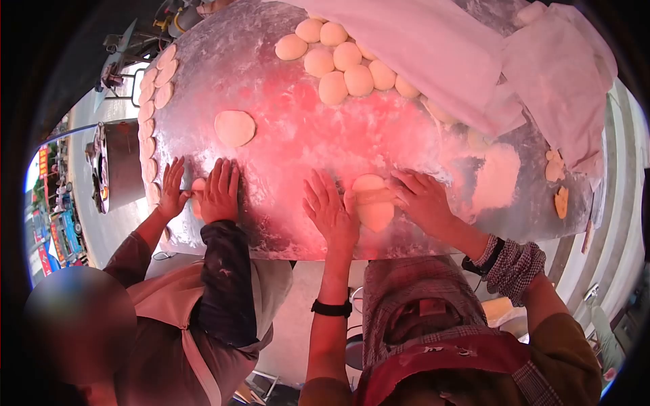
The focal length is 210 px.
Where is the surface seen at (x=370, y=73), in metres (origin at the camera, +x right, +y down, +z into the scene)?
(0.053, -0.277, 0.335)

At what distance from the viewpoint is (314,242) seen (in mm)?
475

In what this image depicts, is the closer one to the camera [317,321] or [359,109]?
[317,321]

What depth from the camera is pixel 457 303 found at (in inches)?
15.98

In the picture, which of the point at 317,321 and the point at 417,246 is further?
the point at 417,246

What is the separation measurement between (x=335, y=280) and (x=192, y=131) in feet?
1.824

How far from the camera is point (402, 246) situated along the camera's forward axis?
448mm

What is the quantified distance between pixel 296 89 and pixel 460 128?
362 mm

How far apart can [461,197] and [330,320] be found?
1.189 ft

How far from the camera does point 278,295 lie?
2.323 feet

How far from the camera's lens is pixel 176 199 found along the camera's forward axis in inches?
17.25

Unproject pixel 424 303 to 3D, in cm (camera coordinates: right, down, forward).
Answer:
(19.7, 21.3, 44.2)

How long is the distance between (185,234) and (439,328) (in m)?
0.789

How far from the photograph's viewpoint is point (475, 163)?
37.0 cm

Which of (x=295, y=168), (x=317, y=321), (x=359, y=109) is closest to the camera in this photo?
(x=317, y=321)

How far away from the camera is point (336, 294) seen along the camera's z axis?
1.156 feet

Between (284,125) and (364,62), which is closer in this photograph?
(364,62)

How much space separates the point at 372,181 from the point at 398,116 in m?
0.148

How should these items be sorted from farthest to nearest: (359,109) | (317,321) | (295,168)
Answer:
(295,168)
(359,109)
(317,321)

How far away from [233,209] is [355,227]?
0.292 metres

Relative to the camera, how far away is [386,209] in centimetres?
41.9

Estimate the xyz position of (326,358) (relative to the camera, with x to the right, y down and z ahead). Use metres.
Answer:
(-0.029, 0.247, 0.294)

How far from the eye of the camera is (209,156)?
1.511 feet
